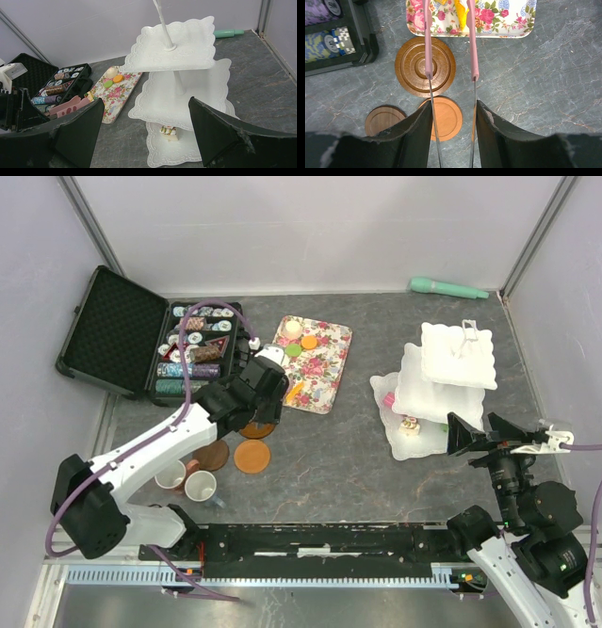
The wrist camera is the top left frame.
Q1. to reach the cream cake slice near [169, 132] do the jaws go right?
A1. Yes

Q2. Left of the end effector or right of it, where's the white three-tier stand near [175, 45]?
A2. right

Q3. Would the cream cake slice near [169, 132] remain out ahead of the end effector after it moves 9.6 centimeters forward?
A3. No

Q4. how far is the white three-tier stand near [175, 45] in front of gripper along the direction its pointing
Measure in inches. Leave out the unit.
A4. 5.6

